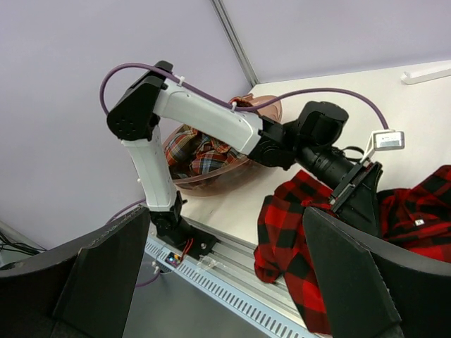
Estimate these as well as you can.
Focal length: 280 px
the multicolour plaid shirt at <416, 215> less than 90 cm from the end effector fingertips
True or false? True
